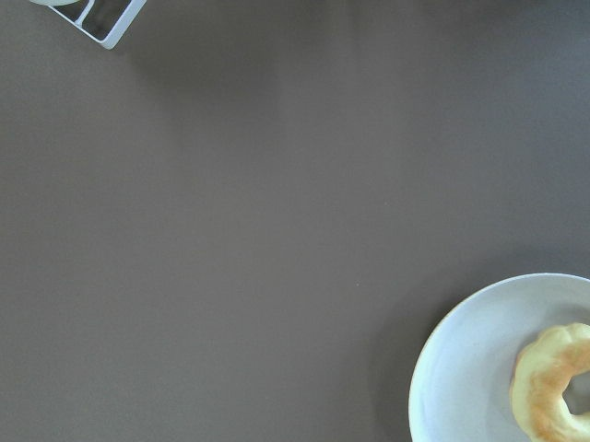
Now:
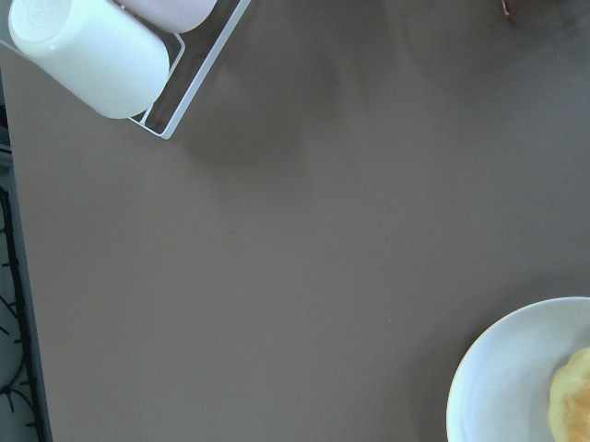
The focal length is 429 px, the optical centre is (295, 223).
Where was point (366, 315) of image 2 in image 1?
[333, 279]
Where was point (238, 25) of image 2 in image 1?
out of view
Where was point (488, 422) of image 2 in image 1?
[449, 396]
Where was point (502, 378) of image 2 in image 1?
[468, 352]
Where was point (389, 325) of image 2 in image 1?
[356, 291]
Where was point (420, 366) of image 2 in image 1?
[385, 336]
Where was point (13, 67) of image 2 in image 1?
out of view
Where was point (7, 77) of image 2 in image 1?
out of view
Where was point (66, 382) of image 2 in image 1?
out of view
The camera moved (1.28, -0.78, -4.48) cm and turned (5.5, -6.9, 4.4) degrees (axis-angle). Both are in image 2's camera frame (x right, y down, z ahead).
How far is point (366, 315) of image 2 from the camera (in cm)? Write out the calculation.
Same point in image 1: (333, 279)
Lens distortion: small
With the camera's turn undone = (333, 279) rotated by (-5.5, 6.9, -4.4) degrees = (393, 318)
Shift in x = 393 - 366 = 27 px
Pixels from centre = 393 - 295 = 98 px
Depth = (focal length × move right - pixels from centre × move ahead) / shift = (429 × 1.28 - 98 × (-4.48)) / 27 = (549.12 - (-439.04)) / 27 = 988.16 / 27 = 36.6 cm
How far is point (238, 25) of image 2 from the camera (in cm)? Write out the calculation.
Same point in image 1: out of view, so can't triangulate
Depth ≈ 38.8 cm
